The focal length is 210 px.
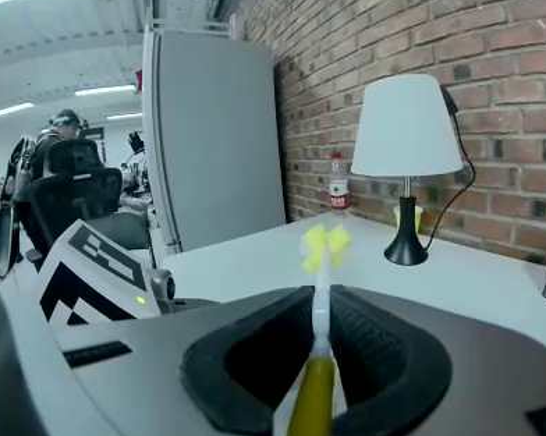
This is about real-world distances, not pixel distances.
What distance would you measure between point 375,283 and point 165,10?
289.6 centimetres

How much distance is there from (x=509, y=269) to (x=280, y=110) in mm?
1071

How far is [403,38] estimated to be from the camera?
348mm

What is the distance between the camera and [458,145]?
0.322m

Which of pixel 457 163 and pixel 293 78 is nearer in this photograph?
pixel 457 163

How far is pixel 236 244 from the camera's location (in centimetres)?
61.9

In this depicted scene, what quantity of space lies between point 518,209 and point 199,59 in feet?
3.636

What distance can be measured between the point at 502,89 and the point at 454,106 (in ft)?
0.380

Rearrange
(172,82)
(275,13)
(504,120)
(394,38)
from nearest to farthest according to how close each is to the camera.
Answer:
(504,120) → (394,38) → (172,82) → (275,13)

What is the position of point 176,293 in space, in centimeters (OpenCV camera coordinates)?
(-19.7, 15.3, 42.5)

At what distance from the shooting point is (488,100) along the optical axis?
23.9 centimetres

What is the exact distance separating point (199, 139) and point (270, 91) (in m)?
0.388

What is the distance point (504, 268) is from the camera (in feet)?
0.842

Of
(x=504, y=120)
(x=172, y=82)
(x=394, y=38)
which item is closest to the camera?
(x=504, y=120)

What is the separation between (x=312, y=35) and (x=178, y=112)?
1.978ft

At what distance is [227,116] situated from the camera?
0.816m

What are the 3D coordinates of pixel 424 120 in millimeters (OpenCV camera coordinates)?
(229, -147, 247)

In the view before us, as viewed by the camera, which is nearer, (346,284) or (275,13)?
(346,284)

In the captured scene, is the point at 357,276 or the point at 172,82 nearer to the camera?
the point at 357,276

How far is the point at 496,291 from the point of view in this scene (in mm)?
224

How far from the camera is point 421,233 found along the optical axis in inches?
18.90

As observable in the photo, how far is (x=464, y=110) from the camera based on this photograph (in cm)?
29.1

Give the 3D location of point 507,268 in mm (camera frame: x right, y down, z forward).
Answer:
(435, 122, 253)
